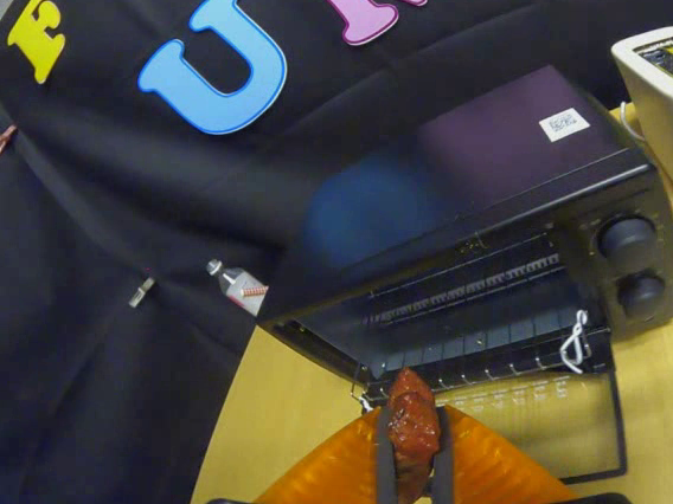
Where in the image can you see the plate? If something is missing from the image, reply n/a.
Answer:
n/a
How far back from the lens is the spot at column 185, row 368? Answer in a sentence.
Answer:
It's 101.6cm away.
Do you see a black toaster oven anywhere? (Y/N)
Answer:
Y
